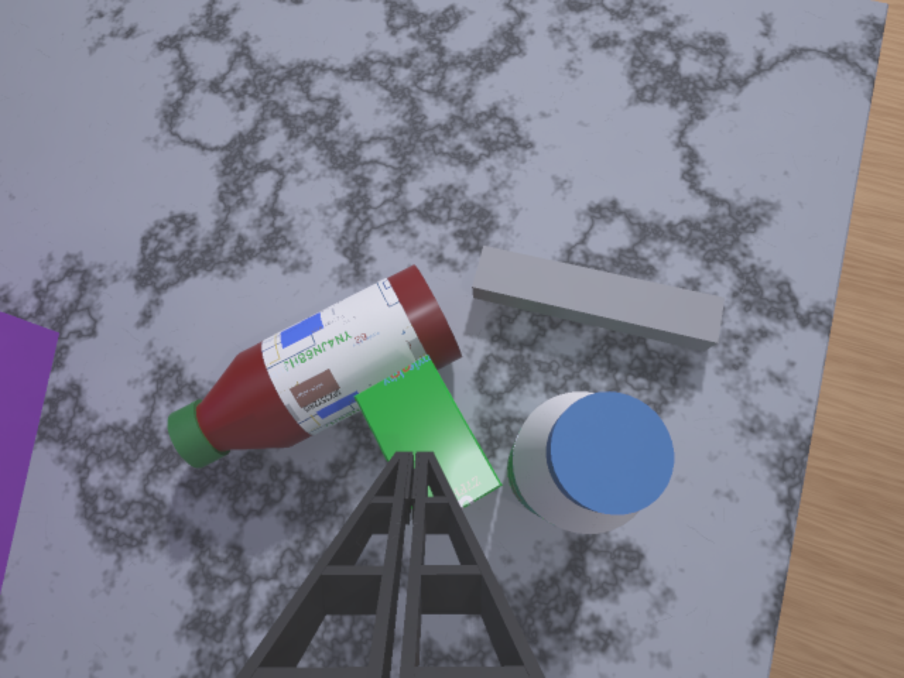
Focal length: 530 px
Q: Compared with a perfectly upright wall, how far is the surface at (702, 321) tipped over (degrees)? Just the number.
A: 90
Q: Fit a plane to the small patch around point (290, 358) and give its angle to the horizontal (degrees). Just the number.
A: 8
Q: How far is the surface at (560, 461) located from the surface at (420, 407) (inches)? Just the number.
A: 2.8
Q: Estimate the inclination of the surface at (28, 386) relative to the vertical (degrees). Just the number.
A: 0
